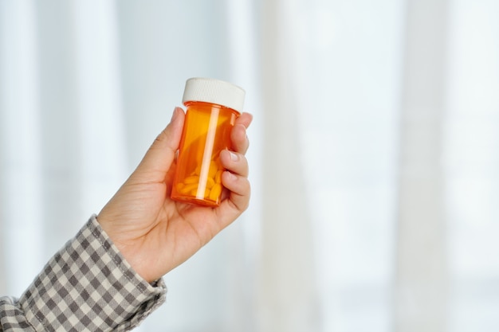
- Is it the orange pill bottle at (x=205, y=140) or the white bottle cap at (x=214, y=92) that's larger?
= orange pill bottle
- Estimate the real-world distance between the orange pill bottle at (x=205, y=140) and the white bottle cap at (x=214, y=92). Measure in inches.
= 1.2
